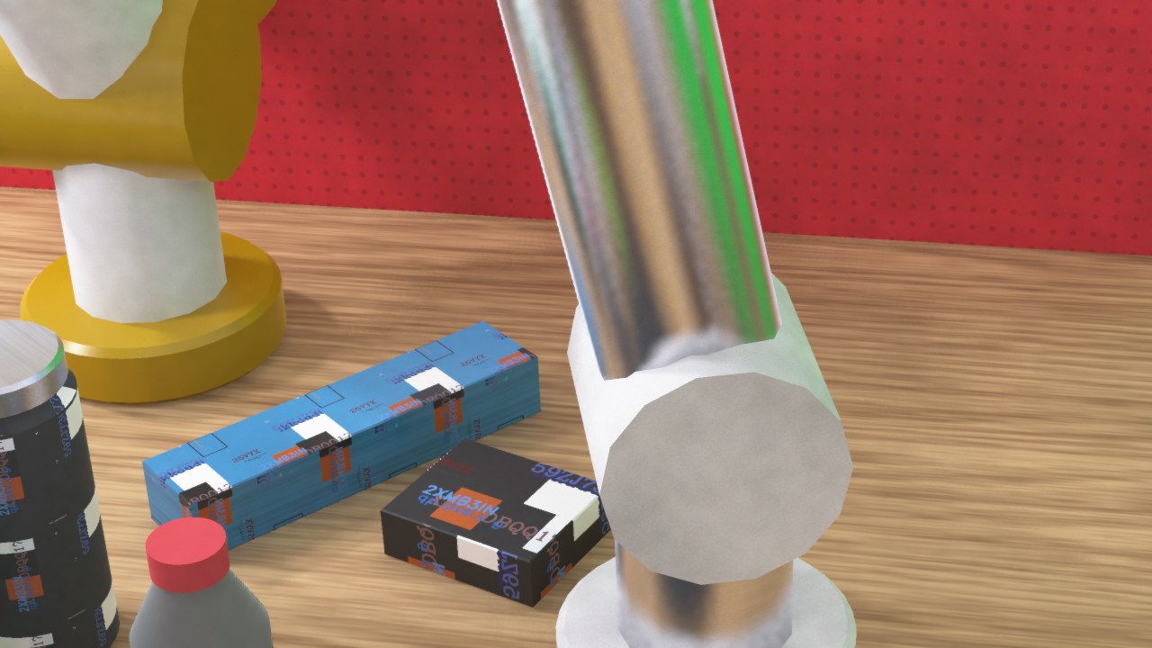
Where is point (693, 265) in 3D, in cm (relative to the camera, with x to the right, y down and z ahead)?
(4.3, -2.1, 80.4)

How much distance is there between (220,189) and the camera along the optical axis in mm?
1363

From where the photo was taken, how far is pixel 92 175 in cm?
112.6

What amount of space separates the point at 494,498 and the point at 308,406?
119 mm

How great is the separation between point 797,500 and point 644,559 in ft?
0.207

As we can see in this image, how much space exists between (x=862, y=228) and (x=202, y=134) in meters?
0.402

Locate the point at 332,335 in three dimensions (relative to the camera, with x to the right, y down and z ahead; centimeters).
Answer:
(-13.5, 0.6, 121.9)

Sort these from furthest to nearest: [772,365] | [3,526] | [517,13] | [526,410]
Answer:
[526,410], [3,526], [772,365], [517,13]

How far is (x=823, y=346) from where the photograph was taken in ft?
3.904

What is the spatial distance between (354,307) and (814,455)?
468mm

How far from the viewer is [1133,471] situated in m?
1.078

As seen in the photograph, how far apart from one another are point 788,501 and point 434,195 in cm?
54.0

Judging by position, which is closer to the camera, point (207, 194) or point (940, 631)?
point (940, 631)

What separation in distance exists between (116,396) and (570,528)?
0.935 ft

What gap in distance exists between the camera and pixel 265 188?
135.6 centimetres

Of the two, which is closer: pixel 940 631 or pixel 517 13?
pixel 517 13

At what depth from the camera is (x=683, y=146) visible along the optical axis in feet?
2.565

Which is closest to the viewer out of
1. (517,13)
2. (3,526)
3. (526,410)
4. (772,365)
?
(517,13)

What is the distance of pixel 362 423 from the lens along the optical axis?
107.6 cm

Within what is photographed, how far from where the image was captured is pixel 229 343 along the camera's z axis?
1.164 metres

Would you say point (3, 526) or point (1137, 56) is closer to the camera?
point (3, 526)

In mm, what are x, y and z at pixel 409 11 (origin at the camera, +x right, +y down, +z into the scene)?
(-96, -181, 1275)

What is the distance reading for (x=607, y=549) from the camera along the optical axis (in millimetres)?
1038
